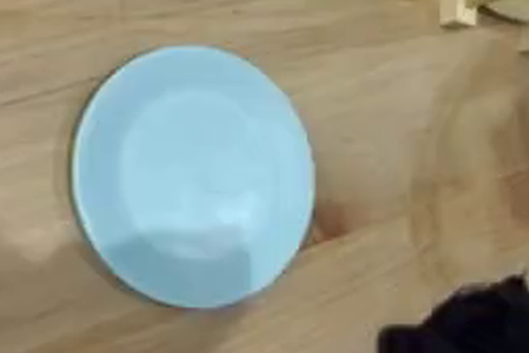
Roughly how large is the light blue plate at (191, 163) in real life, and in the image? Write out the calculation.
Real span ≈ 11.4 cm
Opposite edges: (193, 46), (193, 306)
Apparent span = 306 - 46 = 260 px
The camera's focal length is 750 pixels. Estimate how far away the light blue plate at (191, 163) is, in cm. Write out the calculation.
Depth = focal length × real span / apparent span = 750 × 11.4 / 260 = 32.9 cm
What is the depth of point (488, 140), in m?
0.458
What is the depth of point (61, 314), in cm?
30.5
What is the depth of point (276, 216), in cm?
35.9
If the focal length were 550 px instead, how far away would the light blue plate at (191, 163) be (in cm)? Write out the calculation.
Depth = focal length × real span / apparent span = 550 × 11.4 / 260 = 24.1 cm
